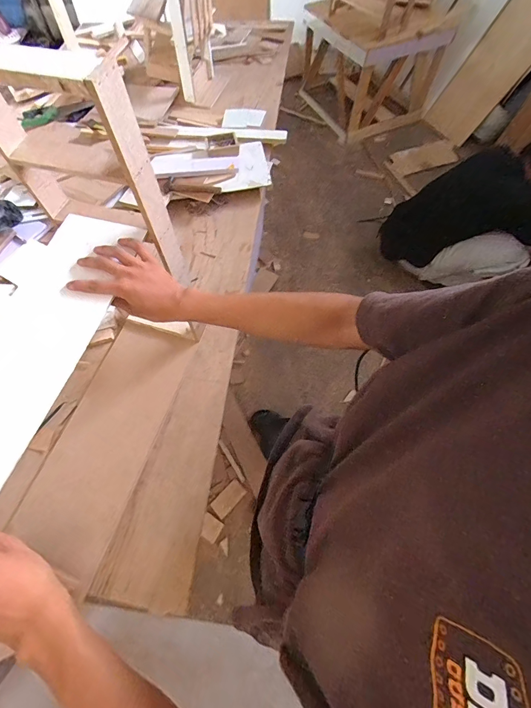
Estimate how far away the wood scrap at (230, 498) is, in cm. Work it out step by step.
Edge pixels: (241, 484), (214, 515)
Physical size: about 16.2 cm
Size in the image = sqrt((241 - 214)^2 + (515 - 484)^2) = 41 px
Focal length: about 340 px
Distance from the camera = focal length * physical size / size in the image = 340 * 16.2 / 41 = 134.3 cm
